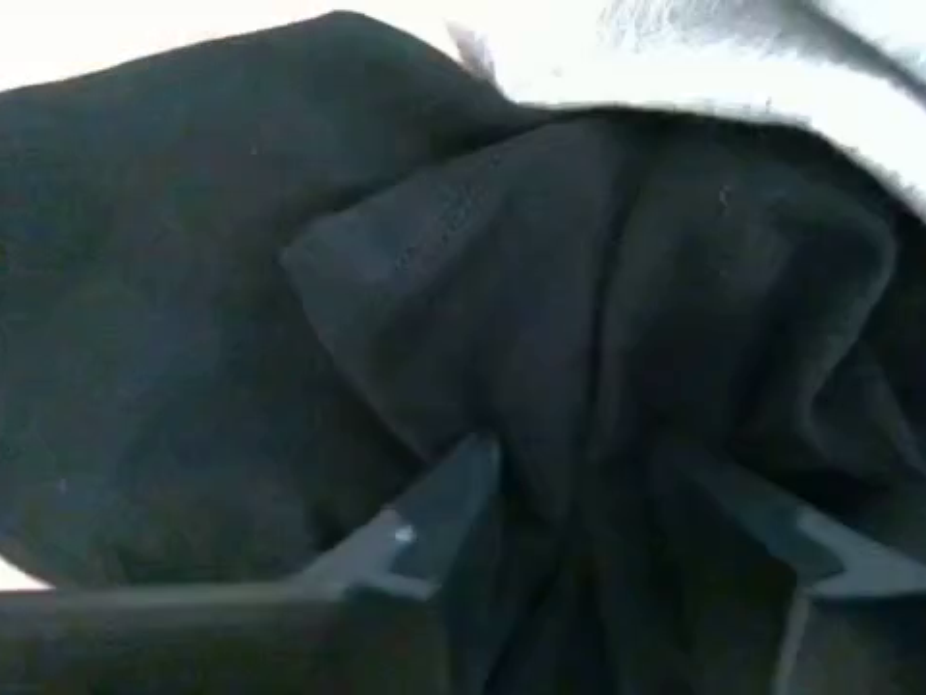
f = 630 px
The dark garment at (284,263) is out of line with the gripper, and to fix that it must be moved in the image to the right.
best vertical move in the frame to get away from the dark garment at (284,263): down
